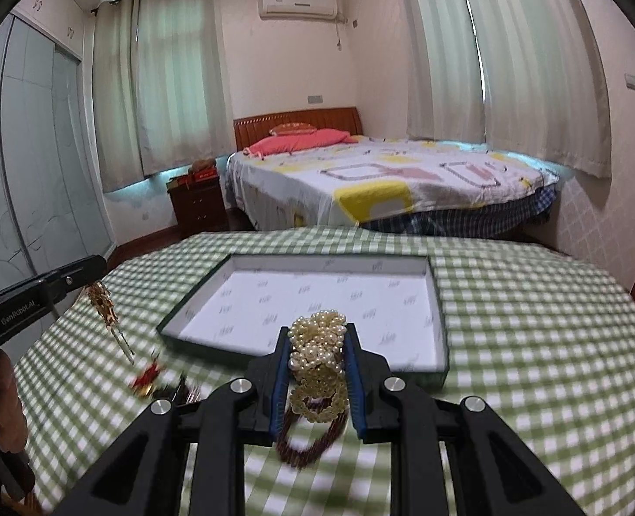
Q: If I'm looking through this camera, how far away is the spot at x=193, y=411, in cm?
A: 6.7 cm
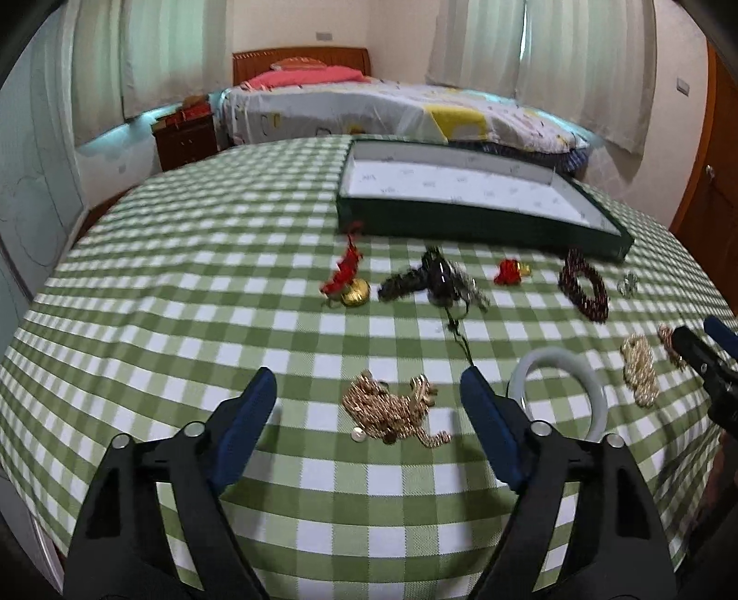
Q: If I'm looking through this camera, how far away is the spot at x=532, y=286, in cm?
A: 19.7 cm
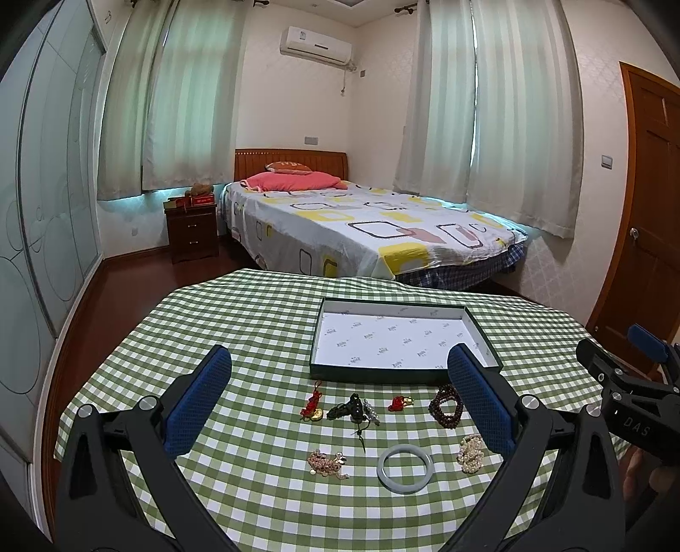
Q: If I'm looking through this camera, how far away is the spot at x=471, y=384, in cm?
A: 8.8 cm
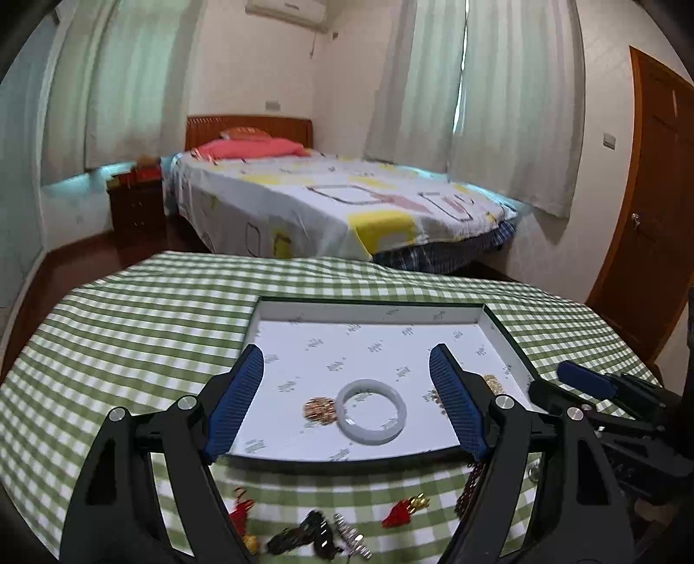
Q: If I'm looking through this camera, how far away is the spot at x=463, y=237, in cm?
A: 93.6 cm
